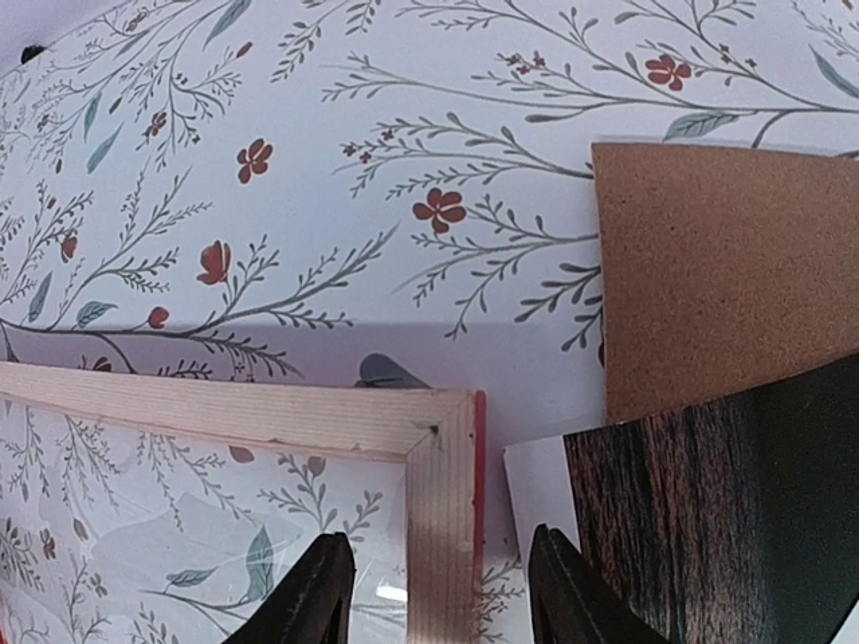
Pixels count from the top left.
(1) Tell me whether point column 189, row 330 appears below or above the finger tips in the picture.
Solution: above
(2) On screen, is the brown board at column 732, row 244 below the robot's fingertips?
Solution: no
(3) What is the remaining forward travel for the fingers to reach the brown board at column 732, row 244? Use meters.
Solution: 0.043
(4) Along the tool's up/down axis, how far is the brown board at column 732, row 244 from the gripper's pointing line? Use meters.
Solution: up by 0.060
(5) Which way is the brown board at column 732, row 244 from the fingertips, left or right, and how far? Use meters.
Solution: right by 0.082
